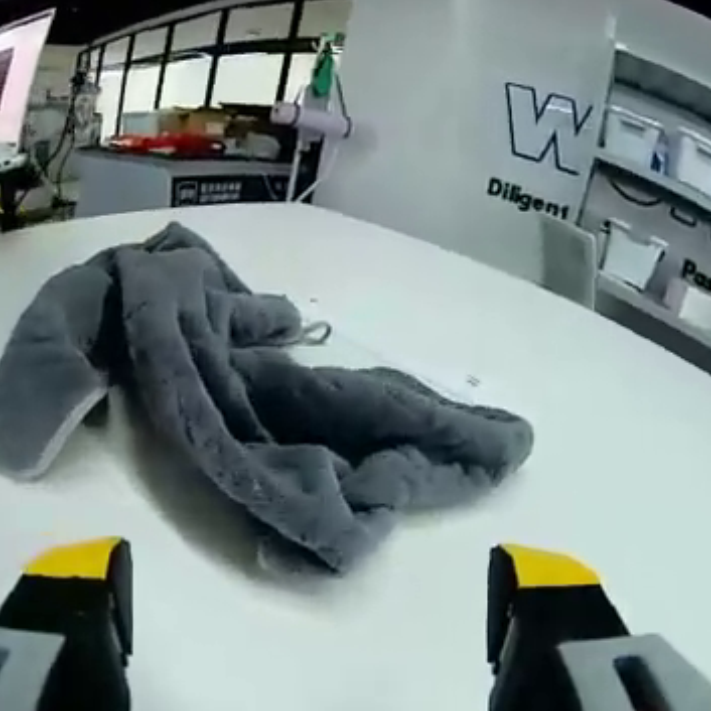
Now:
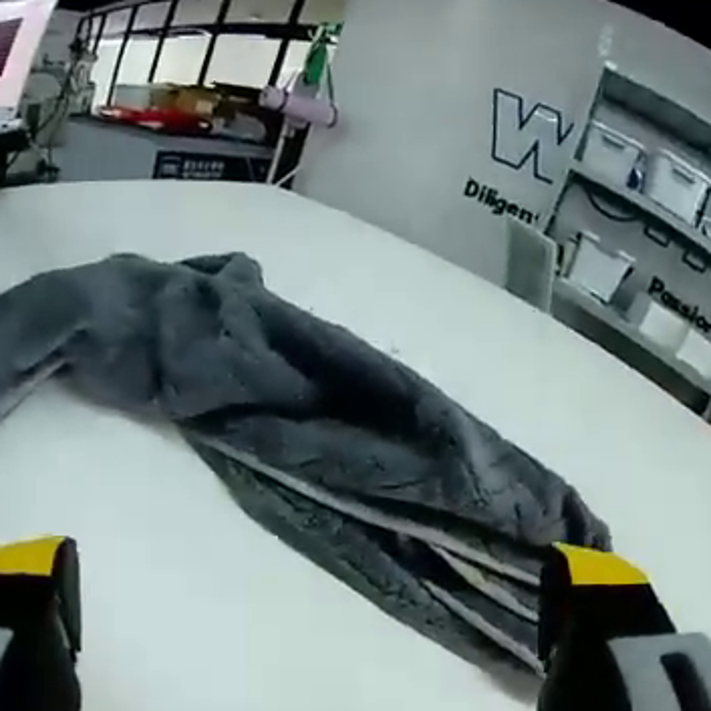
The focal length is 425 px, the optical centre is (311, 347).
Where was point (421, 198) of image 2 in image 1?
[445, 202]
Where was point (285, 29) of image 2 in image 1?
[286, 43]
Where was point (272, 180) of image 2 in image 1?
[292, 196]
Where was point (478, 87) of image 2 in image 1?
[489, 83]
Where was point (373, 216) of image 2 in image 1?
[398, 225]
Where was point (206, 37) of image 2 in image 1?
[207, 59]
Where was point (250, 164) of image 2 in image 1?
[268, 182]
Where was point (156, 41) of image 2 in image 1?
[157, 68]
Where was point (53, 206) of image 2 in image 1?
[65, 240]
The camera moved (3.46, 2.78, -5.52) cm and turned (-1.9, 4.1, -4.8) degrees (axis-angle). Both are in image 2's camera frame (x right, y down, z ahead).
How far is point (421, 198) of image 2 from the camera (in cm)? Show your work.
In image 1: (445, 202)
Lens distortion: too large to triangulate
Estimated depth: about 249.7 cm
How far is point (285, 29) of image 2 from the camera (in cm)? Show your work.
In image 1: (286, 43)
Lens distortion: too large to triangulate
Estimated depth: about 298.7 cm
